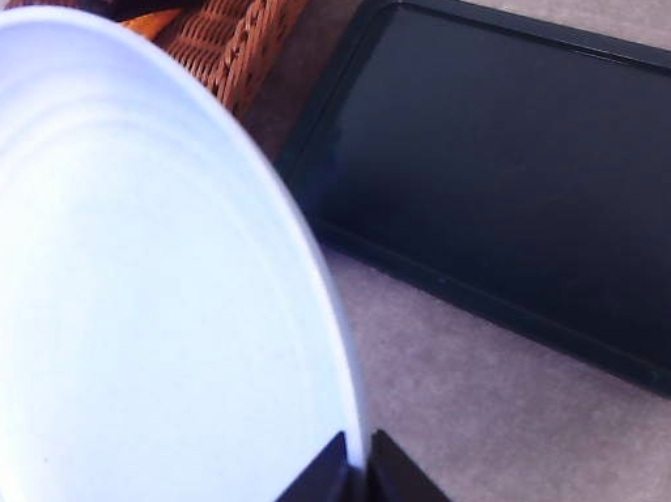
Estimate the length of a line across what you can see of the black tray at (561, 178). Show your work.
Real size ~ 16.5 cm
Edges: (502, 323), (570, 29)
Size in pixels = sqrt((570 - 502)**2 + (323 - 29)**2) = 302 px
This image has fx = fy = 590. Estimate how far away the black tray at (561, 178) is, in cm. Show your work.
Depth = focal length * real size / size in pixels = 590 * 16.5 / 302 = 32.2 cm
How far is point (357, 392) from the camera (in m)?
0.112
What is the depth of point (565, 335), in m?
0.285
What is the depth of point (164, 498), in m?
0.163
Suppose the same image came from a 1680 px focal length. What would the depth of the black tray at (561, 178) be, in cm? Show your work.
Depth = focal length * real size / size in pixels = 1680 * 16.5 / 302 = 91.8 cm
